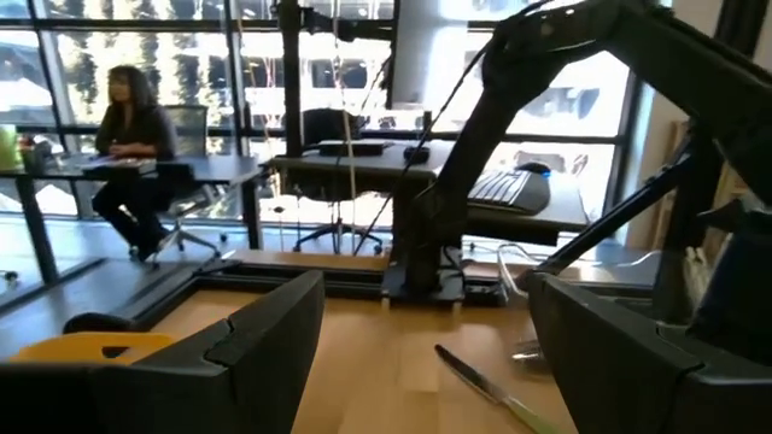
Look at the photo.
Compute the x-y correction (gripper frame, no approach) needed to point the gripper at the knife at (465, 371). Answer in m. right by 0.076; down by 0.262
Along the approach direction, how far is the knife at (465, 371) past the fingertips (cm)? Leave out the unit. 26.7
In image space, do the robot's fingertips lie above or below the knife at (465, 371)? above
